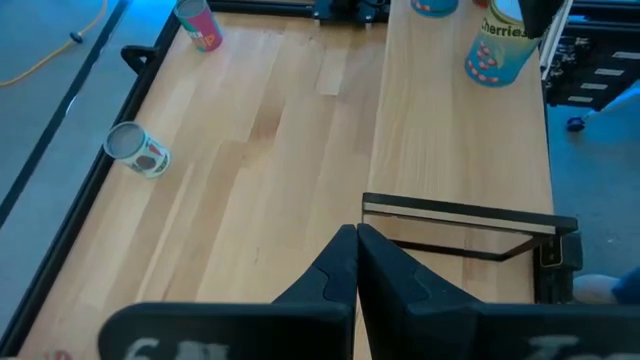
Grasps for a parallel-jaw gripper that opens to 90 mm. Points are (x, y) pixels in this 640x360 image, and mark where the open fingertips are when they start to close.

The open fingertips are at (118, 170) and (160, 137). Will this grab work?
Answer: Yes

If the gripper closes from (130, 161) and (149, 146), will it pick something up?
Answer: No

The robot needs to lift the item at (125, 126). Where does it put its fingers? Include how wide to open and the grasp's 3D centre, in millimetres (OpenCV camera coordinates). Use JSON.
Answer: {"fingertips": [[116, 168], [154, 130]], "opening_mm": 86, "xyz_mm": [-313, -58, 539]}

